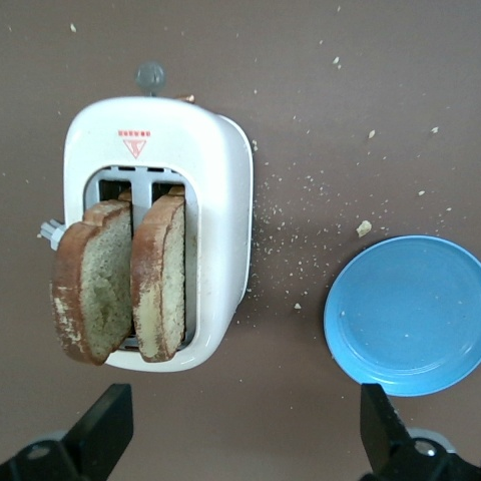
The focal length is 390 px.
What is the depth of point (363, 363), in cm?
47.4
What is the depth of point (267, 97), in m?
0.423
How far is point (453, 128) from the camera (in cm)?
41.9
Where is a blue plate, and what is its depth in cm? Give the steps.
Location: (412, 311)
Edge pixels: (411, 235), (411, 395)
Size in pixels = 395 − 235 = 160 px
Actual size ≈ 19.4 cm
Distance from the camera = focal length × actual size ÷ size in pixels = 390 × 19.4 ÷ 160 = 47.3 cm
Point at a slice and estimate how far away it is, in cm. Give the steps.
Location: (91, 276)
Edge pixels: (90, 208), (92, 363)
Size in pixels = √((92 − 90)² + (363 − 208)²) = 155 px
Actual size ≈ 10.5 cm
Distance from the camera = focal length × actual size ÷ size in pixels = 390 × 10.5 ÷ 155 = 26.4 cm
